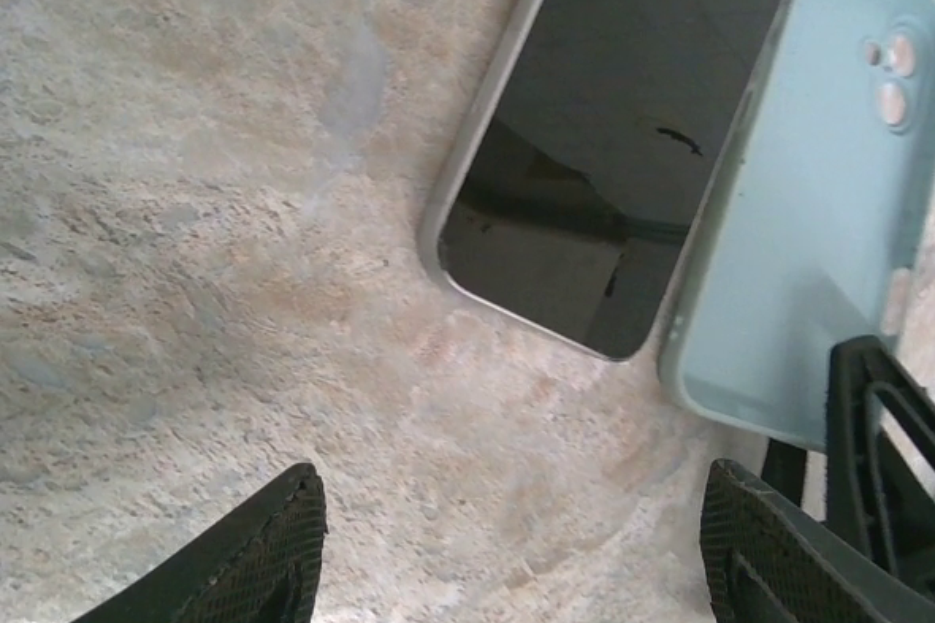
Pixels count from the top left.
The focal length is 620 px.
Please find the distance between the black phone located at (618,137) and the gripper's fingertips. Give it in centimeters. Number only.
8.4
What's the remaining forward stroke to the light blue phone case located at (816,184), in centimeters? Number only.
12.7
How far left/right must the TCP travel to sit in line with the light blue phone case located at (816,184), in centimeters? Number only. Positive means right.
10.1
